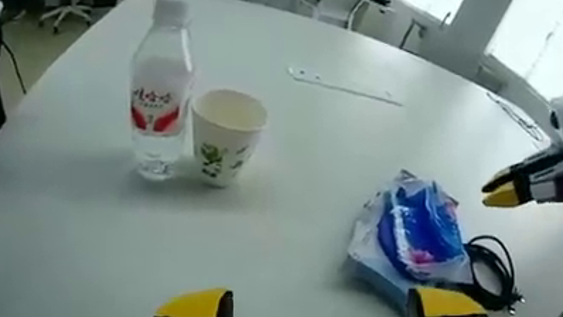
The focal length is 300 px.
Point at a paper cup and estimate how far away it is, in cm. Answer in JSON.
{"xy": [225, 135], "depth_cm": 25.0}
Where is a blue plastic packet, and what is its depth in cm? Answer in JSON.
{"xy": [413, 234], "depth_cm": 32.5}
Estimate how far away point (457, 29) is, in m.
2.932
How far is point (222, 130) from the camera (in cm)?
24.7
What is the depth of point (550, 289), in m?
0.373
